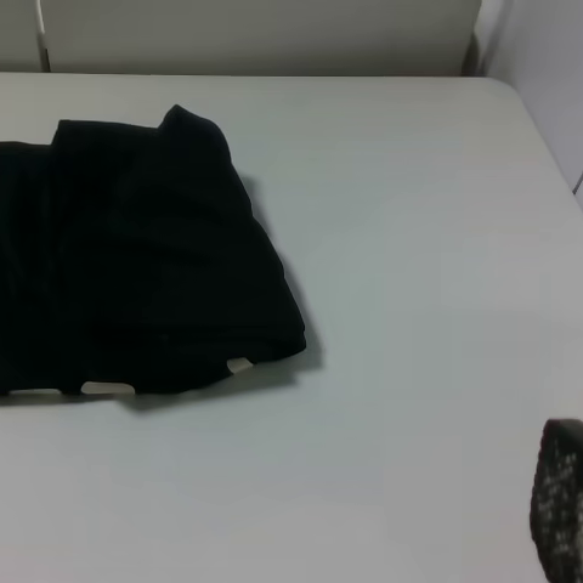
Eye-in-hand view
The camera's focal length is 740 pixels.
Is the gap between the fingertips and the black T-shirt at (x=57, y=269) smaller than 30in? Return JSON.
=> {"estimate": true}
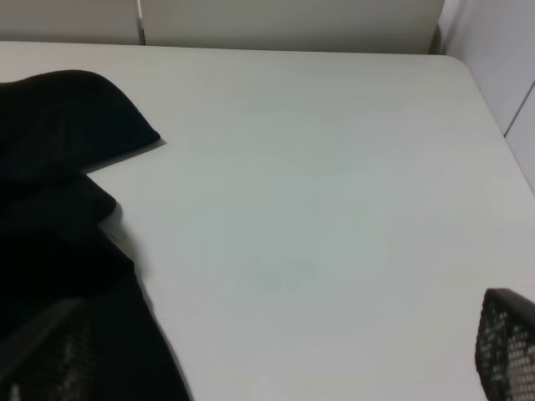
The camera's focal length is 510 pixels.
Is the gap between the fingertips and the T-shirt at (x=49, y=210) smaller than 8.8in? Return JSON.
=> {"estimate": false}
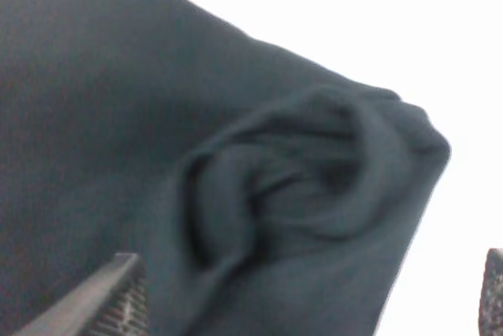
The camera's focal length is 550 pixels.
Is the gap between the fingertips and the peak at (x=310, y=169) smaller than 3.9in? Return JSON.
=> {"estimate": false}
